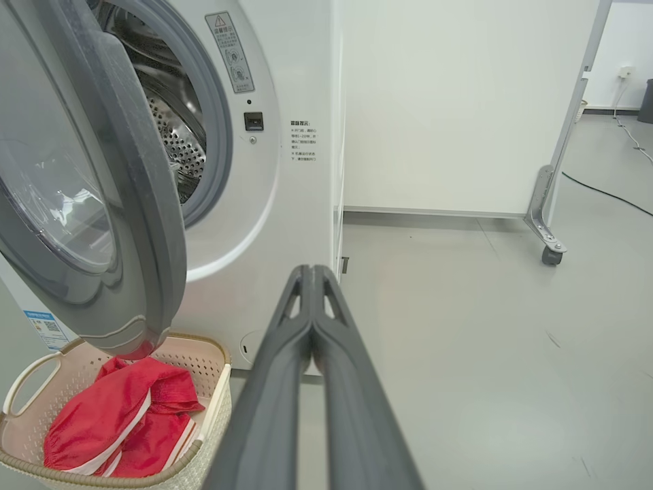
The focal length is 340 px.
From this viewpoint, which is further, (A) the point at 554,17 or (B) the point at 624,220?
(B) the point at 624,220

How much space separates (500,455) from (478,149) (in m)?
0.766

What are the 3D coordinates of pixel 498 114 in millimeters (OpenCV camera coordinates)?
(444, -337, 919)

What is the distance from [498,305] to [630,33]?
116.25 inches

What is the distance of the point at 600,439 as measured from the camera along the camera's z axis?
0.505 meters

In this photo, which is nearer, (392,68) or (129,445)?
(129,445)

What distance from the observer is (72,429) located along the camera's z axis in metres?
0.389

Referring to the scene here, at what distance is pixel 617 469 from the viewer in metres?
0.464

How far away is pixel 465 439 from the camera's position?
1.654 feet

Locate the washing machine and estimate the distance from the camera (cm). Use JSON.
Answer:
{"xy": [285, 204], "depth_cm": 41.2}

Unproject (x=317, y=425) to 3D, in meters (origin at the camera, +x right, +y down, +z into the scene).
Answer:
(-0.014, 0.297, 0.526)

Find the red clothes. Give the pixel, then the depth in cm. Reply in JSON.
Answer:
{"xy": [115, 416], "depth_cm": 40.1}

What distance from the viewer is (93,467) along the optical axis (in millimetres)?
380

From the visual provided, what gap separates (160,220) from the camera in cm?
20.5

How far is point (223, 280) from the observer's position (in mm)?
473

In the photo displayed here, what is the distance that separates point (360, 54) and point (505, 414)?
0.856 m

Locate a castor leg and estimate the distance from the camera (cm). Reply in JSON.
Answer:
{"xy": [547, 239], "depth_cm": 94.6}

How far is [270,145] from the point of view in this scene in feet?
1.300

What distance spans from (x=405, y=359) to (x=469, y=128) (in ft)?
2.139

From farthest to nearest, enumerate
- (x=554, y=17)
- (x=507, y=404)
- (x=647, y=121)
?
(x=647, y=121) > (x=554, y=17) > (x=507, y=404)

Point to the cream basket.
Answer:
[67, 477]
